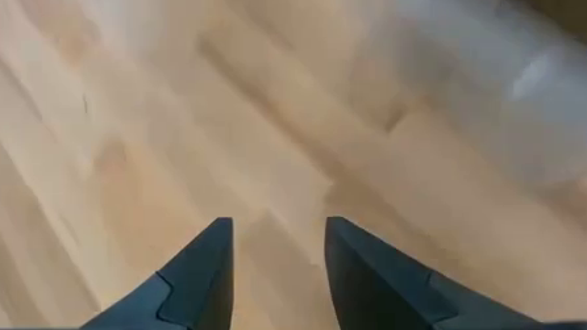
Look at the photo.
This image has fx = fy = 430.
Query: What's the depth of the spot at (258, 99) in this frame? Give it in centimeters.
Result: 29.9 cm
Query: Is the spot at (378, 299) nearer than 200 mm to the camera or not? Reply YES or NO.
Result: YES
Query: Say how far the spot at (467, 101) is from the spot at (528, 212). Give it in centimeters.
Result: 7.0 cm
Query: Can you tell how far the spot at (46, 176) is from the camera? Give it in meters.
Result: 0.332 m
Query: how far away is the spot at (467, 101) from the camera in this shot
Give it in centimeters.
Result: 26.3 cm
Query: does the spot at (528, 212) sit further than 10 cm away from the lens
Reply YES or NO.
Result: YES
